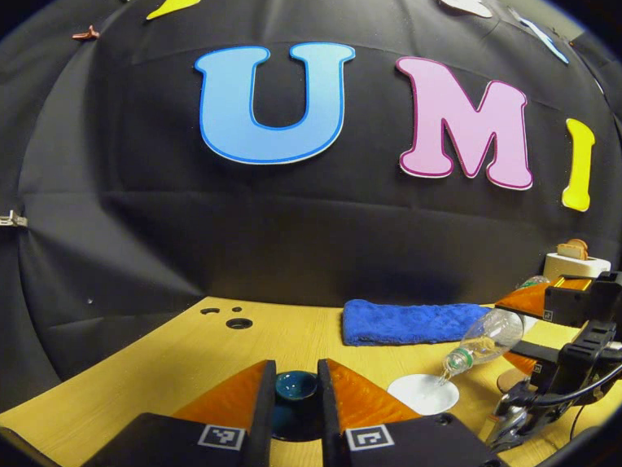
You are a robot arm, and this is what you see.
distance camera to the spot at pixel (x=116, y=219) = 46.8 centimeters.
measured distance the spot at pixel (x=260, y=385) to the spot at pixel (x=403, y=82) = 56.9 centimeters.
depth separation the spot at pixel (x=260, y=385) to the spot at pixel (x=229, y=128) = 31.8 centimeters.
